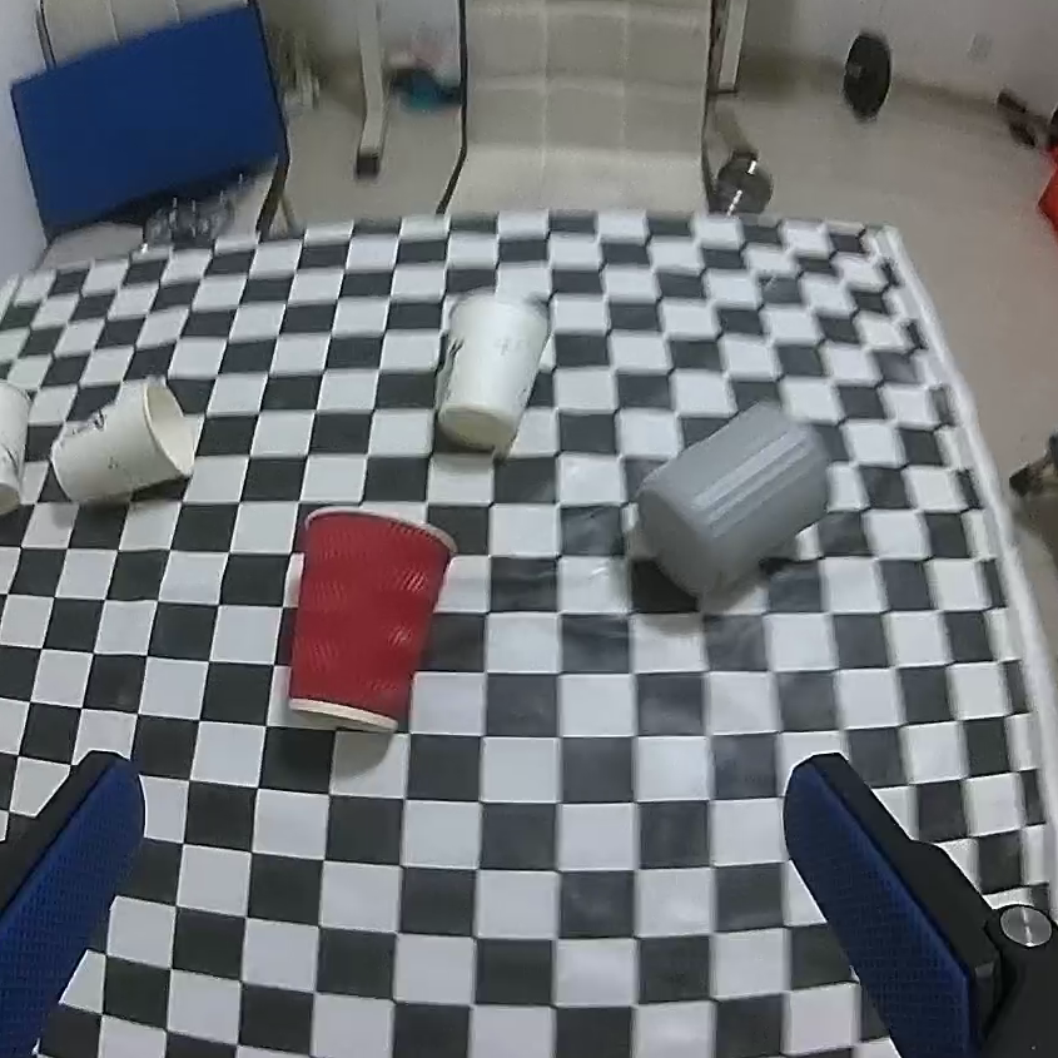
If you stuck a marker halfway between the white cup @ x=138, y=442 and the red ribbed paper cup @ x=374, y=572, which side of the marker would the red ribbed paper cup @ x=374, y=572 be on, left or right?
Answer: Right.
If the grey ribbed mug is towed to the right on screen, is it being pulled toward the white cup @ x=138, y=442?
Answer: No.
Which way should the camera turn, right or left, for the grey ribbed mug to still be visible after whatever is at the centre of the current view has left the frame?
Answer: Right.
